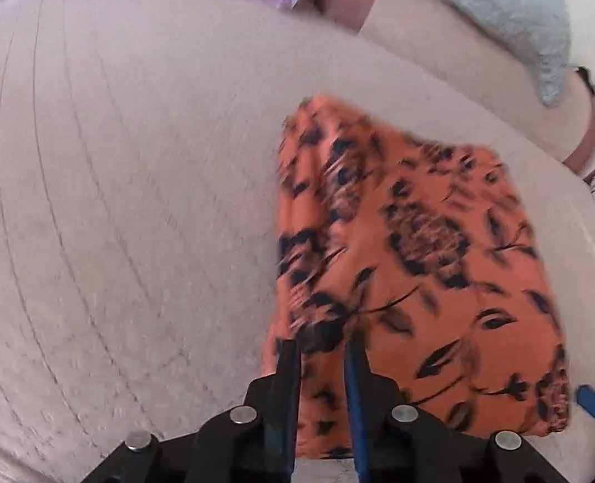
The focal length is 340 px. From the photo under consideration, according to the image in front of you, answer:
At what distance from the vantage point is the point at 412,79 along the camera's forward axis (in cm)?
48.4

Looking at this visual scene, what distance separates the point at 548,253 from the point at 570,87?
1.599ft

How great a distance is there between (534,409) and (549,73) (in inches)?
27.34

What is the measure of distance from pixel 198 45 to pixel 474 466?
413 mm

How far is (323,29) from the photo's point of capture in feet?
1.571

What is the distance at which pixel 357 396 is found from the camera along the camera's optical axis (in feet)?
0.283

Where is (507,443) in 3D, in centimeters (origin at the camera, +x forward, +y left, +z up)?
(5.8, -4.8, -4.7)

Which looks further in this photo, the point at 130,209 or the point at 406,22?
the point at 406,22

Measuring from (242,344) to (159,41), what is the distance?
13.14 inches

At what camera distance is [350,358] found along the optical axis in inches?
4.15

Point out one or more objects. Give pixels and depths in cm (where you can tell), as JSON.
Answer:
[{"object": "orange floral garment", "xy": [408, 268]}, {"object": "bed", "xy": [97, 212], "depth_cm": 18.4}]

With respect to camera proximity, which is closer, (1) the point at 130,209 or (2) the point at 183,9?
(1) the point at 130,209

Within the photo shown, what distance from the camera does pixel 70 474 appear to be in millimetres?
104

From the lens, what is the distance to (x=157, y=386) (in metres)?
0.146

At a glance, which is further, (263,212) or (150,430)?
(263,212)

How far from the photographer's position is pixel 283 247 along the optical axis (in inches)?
7.07

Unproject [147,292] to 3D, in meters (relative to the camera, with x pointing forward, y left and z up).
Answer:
(0.170, 0.081, -0.026)

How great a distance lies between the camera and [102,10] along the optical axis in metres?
0.320
